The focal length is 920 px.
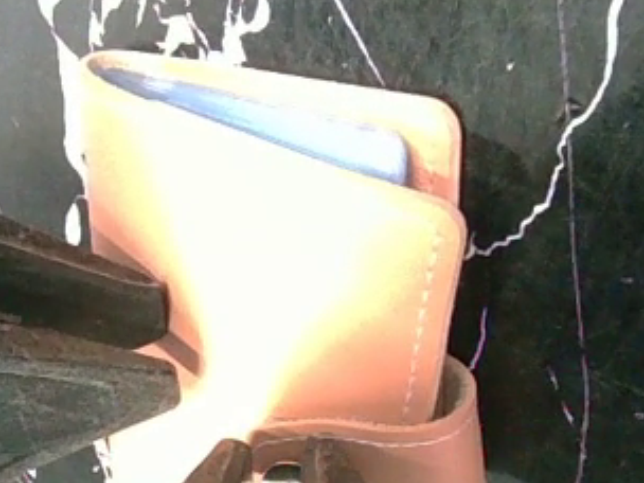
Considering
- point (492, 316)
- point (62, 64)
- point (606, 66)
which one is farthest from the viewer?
point (62, 64)

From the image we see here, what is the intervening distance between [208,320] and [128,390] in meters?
0.018

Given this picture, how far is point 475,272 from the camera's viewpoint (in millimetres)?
142

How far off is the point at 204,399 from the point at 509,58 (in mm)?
80

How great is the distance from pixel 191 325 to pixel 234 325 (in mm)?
11

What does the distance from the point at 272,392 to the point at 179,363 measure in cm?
2.2

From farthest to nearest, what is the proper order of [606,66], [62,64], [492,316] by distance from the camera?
[62,64], [492,316], [606,66]

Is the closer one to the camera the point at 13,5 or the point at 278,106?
the point at 278,106

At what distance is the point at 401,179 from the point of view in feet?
0.444

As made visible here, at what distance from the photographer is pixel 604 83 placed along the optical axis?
12.1cm

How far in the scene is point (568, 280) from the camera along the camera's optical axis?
133mm

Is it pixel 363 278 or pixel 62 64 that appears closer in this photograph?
pixel 363 278

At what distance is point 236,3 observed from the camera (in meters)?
0.153

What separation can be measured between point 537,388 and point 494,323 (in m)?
0.012

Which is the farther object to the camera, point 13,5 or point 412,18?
point 13,5

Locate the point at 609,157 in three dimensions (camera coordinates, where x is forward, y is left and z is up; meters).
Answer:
(0.124, -0.038, 0.011)

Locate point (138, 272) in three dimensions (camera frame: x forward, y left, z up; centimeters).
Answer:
(16.2, 3.2, -0.6)

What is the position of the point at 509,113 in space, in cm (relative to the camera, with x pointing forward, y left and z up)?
(13.0, -2.6, 1.7)

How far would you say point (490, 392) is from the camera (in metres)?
0.148

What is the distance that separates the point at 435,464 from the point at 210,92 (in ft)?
0.234

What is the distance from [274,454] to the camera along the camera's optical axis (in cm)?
14.9

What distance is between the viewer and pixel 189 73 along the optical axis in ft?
0.529

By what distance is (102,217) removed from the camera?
166mm
